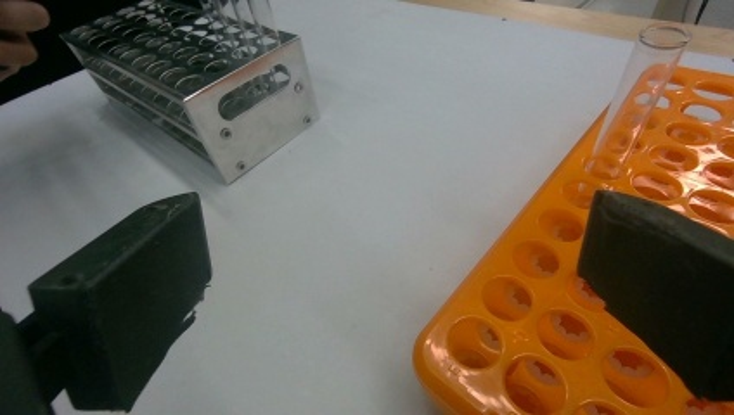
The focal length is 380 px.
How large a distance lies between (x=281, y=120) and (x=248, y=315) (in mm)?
157

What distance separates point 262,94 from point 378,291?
0.561 ft

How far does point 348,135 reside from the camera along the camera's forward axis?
0.308 metres

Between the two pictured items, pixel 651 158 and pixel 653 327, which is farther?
pixel 651 158

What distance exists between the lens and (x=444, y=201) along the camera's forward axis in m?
0.246

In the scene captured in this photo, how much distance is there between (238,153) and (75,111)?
0.862 ft

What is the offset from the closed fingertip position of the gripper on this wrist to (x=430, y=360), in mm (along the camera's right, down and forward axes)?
(14, 48, 20)

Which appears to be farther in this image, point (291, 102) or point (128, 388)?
point (291, 102)

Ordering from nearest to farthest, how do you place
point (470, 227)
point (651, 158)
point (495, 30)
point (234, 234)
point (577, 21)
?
point (651, 158) < point (470, 227) < point (234, 234) < point (495, 30) < point (577, 21)

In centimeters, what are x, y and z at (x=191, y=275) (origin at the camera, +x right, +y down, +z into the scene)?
(-3.6, 1.4, 7.8)

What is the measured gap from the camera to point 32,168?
344 millimetres

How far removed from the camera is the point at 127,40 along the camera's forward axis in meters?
0.319

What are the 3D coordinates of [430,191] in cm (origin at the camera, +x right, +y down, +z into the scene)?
(4.3, -1.1, 25.4)

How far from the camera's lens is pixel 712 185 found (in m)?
0.163

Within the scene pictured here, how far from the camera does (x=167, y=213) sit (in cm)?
7.3

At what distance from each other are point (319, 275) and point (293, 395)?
0.066 metres

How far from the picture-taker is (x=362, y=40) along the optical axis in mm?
422

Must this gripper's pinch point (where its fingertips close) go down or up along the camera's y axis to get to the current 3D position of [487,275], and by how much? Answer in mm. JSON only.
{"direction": "down", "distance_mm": 21}

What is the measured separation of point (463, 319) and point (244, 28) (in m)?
0.272

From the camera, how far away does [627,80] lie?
142 mm

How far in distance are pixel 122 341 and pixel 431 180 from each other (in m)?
0.222

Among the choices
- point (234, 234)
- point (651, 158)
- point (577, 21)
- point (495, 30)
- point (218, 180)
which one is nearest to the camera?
point (651, 158)

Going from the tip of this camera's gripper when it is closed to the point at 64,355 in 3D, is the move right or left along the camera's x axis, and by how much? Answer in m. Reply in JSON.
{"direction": "left", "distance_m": 0.054}

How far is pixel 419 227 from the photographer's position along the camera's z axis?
0.768 ft

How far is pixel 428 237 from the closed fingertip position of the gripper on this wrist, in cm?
12.0

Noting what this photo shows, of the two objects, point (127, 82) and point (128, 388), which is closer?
point (128, 388)

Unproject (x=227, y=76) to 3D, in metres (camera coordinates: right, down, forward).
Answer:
(-0.093, -0.087, 0.250)
